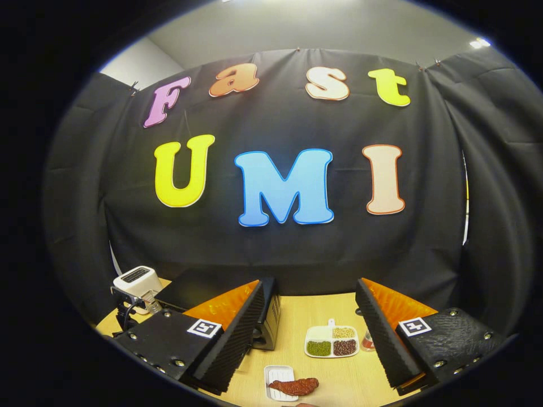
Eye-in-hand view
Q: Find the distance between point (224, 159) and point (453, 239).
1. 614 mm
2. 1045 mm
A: 2
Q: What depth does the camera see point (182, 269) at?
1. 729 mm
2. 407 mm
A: 1
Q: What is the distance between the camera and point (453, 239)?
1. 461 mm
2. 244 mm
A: 1
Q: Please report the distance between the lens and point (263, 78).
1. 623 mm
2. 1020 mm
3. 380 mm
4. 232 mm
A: 1
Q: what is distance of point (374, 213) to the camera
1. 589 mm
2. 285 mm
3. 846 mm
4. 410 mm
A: 1
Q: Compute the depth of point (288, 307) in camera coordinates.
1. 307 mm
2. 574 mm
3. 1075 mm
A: 2
